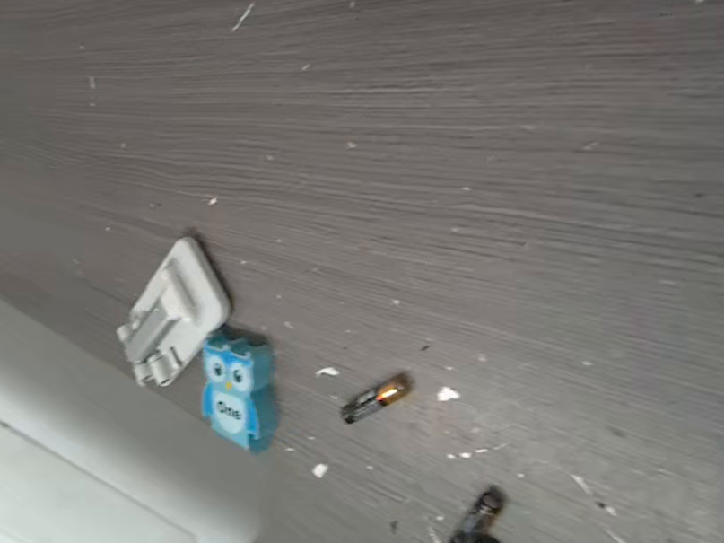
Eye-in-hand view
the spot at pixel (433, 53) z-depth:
30.6 cm
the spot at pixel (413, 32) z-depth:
31.0 cm
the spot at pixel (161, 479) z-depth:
12.7 cm
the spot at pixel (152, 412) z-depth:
12.9 cm
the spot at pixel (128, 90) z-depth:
44.8 cm
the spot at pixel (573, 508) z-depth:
30.5 cm
